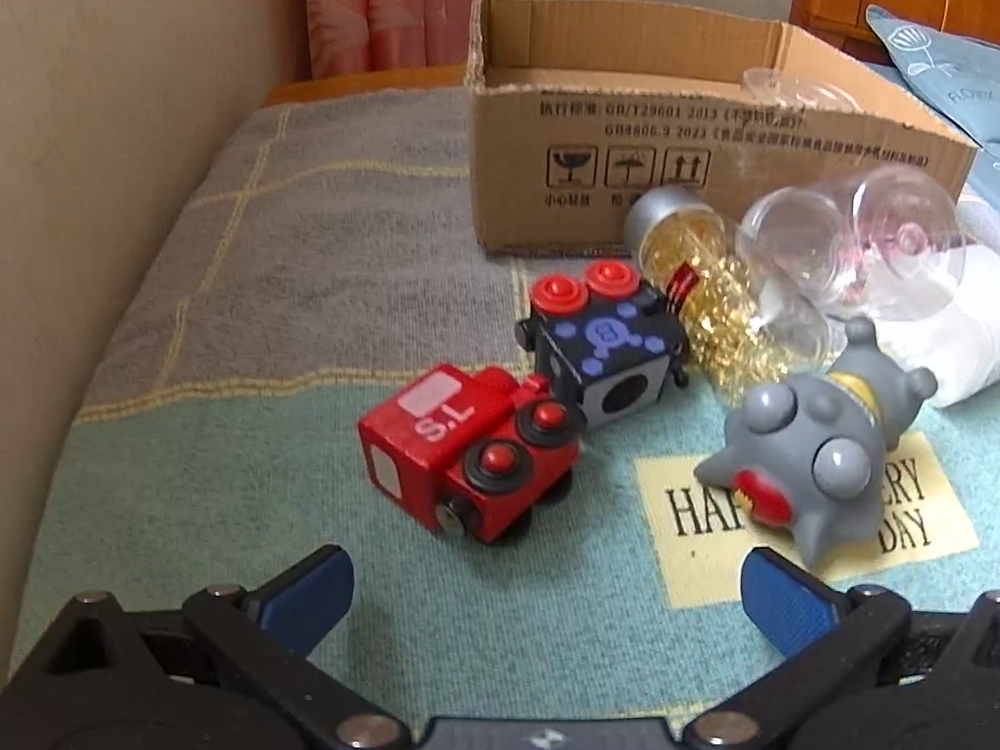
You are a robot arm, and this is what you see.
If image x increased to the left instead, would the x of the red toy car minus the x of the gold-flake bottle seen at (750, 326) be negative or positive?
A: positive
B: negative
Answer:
A
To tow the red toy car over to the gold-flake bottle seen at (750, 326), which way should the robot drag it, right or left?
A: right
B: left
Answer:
A
